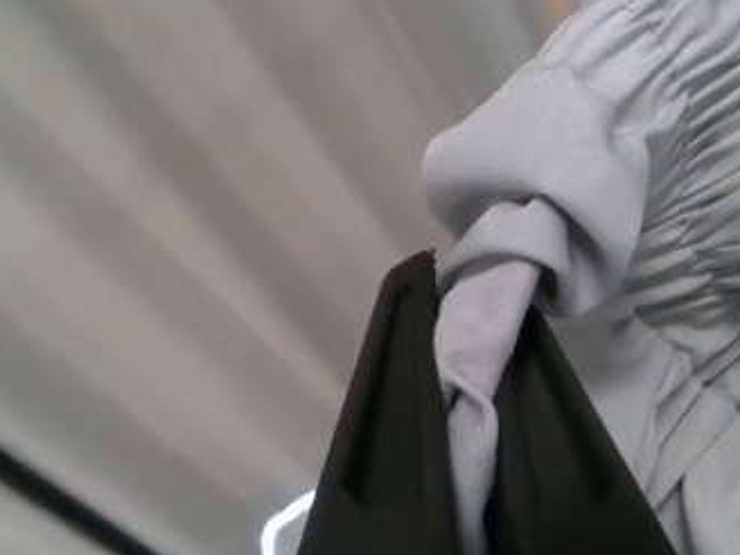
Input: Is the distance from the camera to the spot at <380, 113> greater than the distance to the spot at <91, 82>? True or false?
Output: true
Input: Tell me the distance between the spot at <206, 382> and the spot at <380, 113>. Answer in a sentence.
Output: The distance separating the spot at <206, 382> and the spot at <380, 113> is roughly 55.4 cm.
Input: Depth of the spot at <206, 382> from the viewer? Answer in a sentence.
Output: The spot at <206, 382> has a depth from the camera of 129.5 cm.
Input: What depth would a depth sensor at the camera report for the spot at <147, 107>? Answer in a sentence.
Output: The z-distance from the camera to the spot at <147, 107> is 106.5 cm.
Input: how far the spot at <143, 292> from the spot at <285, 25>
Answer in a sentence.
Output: Taking depth into account, the spot at <143, 292> and the spot at <285, 25> are 47.0 cm apart.
